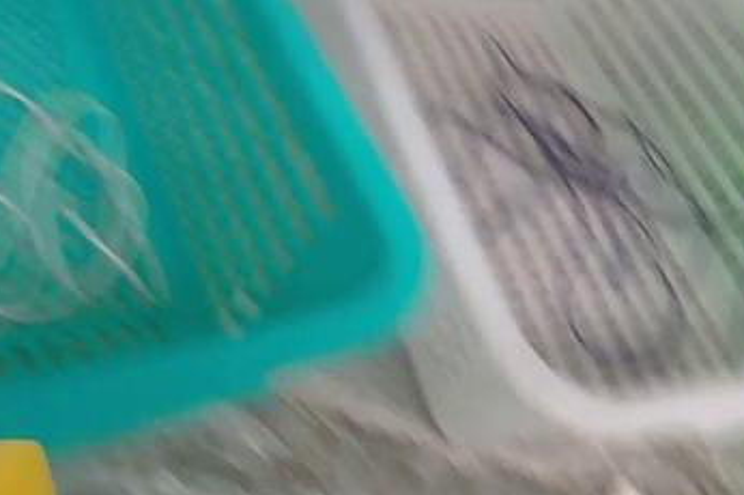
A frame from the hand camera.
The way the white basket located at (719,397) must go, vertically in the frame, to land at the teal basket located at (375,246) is up.
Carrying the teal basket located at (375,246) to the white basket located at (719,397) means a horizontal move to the right in the frame.
